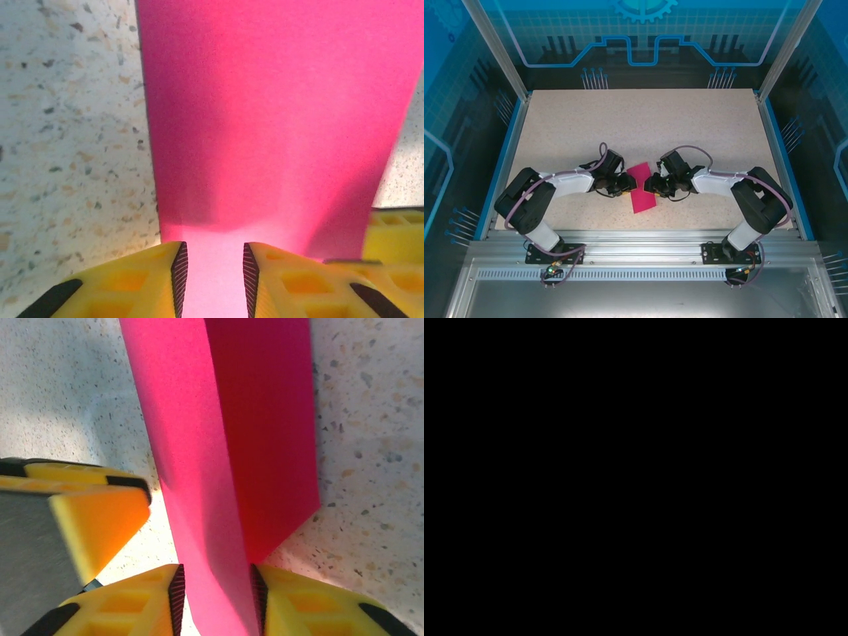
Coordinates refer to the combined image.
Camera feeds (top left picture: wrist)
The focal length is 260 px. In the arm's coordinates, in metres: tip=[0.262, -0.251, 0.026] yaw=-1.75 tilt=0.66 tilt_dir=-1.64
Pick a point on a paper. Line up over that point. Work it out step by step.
Paper: at (265, 119)
Where the gripper would land: (194, 233)
Gap right in the picture: about 0.028 m
Gap up in the picture: about 0.044 m
Picture right, in the arm's axes = (cos(yaw), sin(yaw)) = (cos(-1.75), sin(-1.75)) = (-0.178, -0.984)
Picture up, in the arm's axes = (-sin(yaw), cos(yaw)) = (0.984, -0.178)
Move = gap right * picture right + gap up * picture up = 0.028 * (-0.178, -0.984) + 0.044 * (0.984, -0.178) = (0.038, -0.035) m
Target = tip + move = (0.262, -0.251) + (0.038, -0.035) = (0.300, -0.286) m
Distance to move = sqrt(0.038^2 + (-0.035)^2) = 0.052 m
Lined up already (within 0.02 m)? 0.052 >= 0.02, so no
